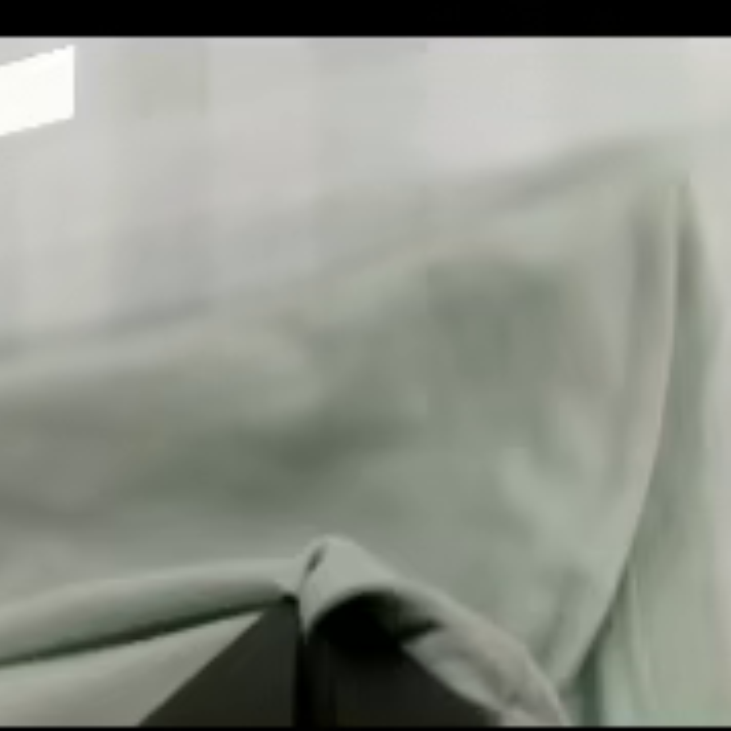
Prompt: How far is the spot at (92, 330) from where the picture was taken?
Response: 35 cm

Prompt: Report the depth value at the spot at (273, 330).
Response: 32 cm

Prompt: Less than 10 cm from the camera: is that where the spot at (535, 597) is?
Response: no

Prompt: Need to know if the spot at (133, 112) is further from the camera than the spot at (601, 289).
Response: yes

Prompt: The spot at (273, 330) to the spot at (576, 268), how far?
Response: 10 cm

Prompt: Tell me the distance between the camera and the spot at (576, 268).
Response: 30 cm

